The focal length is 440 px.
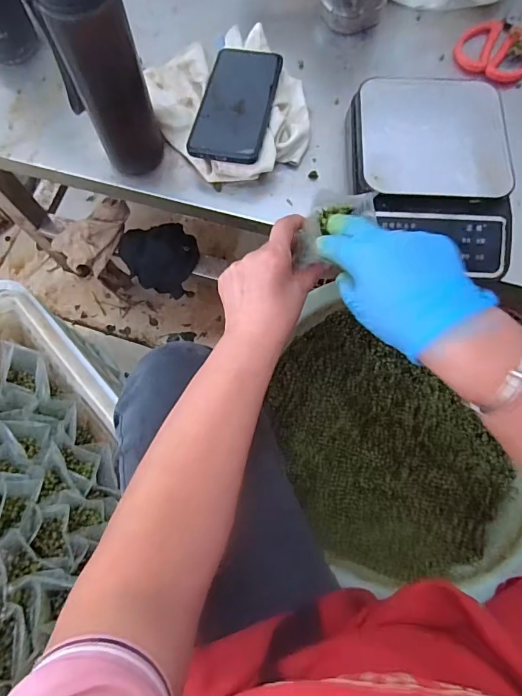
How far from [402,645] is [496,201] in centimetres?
41.3

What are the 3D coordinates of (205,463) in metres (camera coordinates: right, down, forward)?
(-0.040, 0.082, 0.318)

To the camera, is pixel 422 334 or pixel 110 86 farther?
pixel 110 86

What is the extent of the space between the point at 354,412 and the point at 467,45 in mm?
474

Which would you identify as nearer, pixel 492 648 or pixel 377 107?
pixel 492 648

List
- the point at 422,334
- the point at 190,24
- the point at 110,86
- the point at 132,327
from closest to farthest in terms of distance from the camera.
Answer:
the point at 422,334 → the point at 110,86 → the point at 190,24 → the point at 132,327

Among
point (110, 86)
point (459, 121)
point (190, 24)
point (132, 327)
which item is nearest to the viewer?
point (110, 86)

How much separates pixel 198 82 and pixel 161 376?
1.131 feet

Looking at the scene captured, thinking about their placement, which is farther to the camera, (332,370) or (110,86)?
(332,370)

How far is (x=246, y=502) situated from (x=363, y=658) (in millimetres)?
154

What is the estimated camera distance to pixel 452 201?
41.8 cm

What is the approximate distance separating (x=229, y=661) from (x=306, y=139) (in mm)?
499

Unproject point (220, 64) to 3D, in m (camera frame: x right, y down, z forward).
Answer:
(-0.048, -0.334, 0.499)

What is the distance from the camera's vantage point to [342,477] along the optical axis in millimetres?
548

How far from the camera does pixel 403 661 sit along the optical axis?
37.9 cm

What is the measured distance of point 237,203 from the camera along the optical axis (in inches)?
18.91

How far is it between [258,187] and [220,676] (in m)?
0.456

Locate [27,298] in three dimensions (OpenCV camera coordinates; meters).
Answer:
(-0.326, -0.070, 0.600)

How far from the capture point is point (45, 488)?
566 millimetres

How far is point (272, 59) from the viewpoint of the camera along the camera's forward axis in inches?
19.97

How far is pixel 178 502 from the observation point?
0.302 m

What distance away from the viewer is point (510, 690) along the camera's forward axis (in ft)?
1.178

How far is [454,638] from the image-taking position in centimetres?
39.7
